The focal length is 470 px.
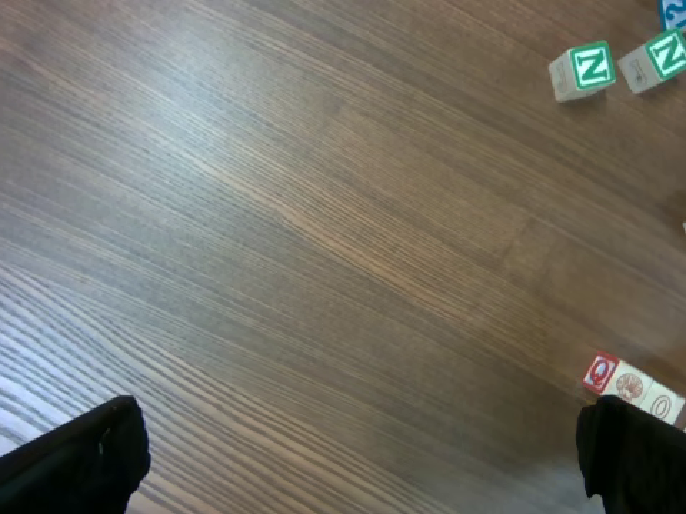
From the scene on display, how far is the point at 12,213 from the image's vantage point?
334 millimetres

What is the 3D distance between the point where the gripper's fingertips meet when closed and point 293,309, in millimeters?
249

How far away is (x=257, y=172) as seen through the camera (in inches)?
13.29

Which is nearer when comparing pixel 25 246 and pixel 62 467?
pixel 62 467

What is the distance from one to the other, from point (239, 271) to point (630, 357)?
1.010ft

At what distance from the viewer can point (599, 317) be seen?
0.35 meters

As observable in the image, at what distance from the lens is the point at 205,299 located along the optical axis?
1.112 ft

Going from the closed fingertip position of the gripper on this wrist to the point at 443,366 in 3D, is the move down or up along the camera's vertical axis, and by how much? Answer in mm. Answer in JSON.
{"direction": "down", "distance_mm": 48}

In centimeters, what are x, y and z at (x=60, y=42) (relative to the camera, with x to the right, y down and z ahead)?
(-19.6, -15.0, 33.2)

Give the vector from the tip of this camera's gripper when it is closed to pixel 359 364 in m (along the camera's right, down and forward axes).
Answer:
(0.008, 0.046, 0.248)

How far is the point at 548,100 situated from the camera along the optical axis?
0.34m

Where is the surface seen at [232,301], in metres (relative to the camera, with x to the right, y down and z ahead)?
(-0.079, 0.032, 0.340)

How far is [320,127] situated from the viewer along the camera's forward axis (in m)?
0.34

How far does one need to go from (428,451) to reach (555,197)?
0.22m

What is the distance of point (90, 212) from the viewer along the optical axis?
13.19 inches

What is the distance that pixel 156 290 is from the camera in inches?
13.30

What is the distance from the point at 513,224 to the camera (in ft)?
1.13

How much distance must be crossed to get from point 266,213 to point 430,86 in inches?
6.01

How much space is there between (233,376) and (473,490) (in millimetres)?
202

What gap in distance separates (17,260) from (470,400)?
34.1cm

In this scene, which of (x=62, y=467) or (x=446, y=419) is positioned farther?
(x=446, y=419)

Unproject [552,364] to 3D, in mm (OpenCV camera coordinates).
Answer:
(161, 83, 348)

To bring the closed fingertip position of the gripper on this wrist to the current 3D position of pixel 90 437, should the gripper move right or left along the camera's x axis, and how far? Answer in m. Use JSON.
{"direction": "left", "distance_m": 0.047}

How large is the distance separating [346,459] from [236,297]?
145mm
